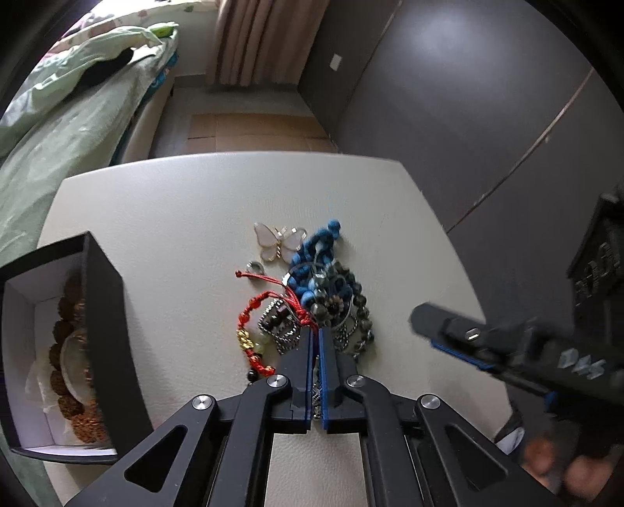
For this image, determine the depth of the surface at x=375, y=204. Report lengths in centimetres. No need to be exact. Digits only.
24
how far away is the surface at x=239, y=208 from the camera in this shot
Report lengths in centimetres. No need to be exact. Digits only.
19
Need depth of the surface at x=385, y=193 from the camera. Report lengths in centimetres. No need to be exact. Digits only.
25
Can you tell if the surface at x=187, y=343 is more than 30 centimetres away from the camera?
nope
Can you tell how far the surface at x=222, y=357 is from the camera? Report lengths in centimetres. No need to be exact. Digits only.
13
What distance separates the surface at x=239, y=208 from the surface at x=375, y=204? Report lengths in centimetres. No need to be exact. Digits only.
14
